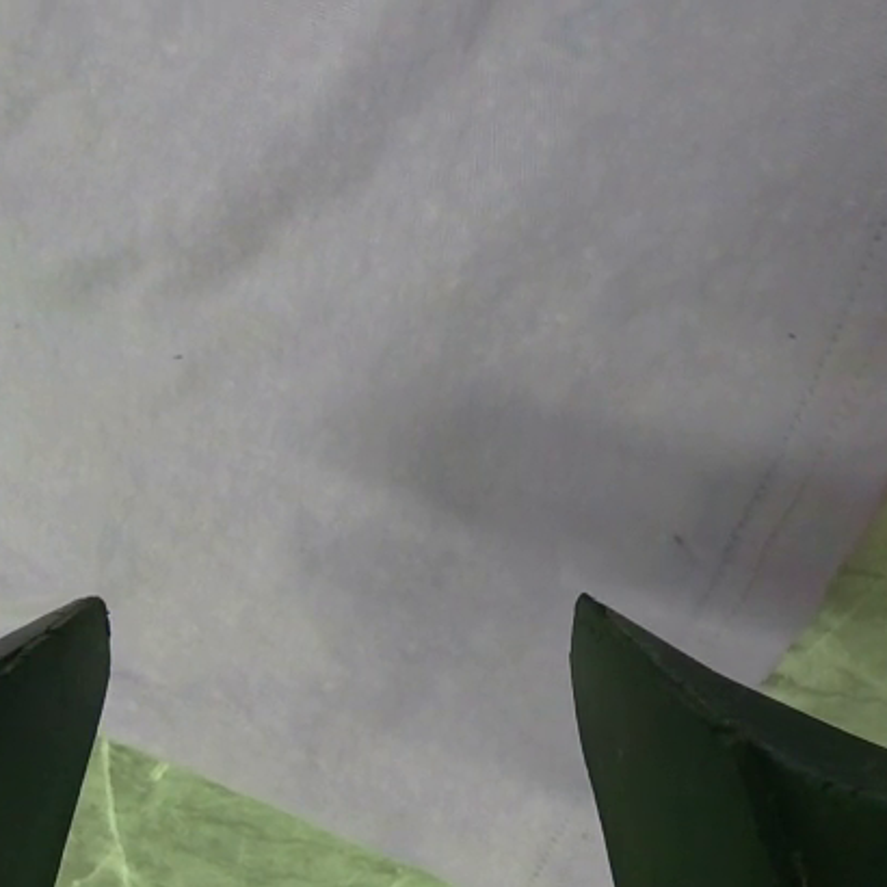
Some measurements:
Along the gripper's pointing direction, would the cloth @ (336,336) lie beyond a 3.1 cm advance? Yep
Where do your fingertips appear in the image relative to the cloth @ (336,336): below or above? Below
